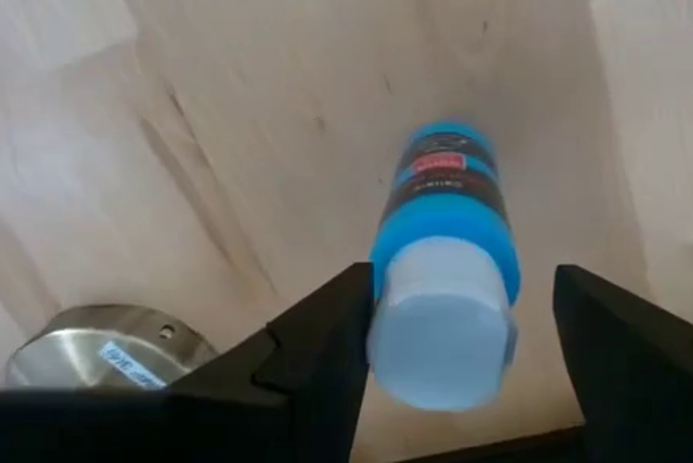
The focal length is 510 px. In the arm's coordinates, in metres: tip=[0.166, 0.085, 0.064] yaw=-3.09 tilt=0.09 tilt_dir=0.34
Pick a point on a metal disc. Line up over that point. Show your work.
Metal disc: at (100, 353)
Spot straight below the gripper: (471, 286)
Gap right in the image ≈ -0.147 m
Gap up in the image ≈ -0.079 m
Image right, in the arm's axes = (cos(yaw), sin(yaw)) = (cos(-3.09), sin(-3.09)) = (-0.999, -0.052)
Image up, in the arm's axes = (-sin(yaw), cos(yaw)) = (0.052, -0.999)
Move = gap right · image right + gap up · image up = -0.147 · (-0.999, -0.052) + (-0.079) · (0.052, -0.999) = (0.143, 0.087) m
Goal = tip + move = (0.166, 0.085) + (0.143, 0.087) = (0.309, 0.172) m
Length of the move = √(0.143² + 0.087²) = 0.167 m
Lined up already (within 0.02 m)? 0.167 ≥ 0.02, so no
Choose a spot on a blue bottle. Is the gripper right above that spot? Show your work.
Blue bottle: at (444, 226)
Spot straight below the gripper: (471, 286)
Gap right in the image ≈ -0.006 m
Gap up in the image ≈ 0.012 m
Image right, in the arm's axes = (cos(yaw), sin(yaw)) = (cos(-3.09), sin(-3.09)) = (-0.999, -0.052)
Image up, in the arm's axes = (-sin(yaw), cos(yaw)) = (0.052, -0.999)
Move = gap right · image right + gap up · image up = -0.006 · (-0.999, -0.052) + 0.012 · (0.052, -0.999) = (0.007, -0.012) m
Goal = tip + move = (0.166, 0.085) + (0.007, -0.012) = (0.173, 0.073) m
Length of the move = √(0.007² + (-0.012)²) = 0.014 m
Lined up (within 0.02 m)? 0.014 < 0.02, so yes
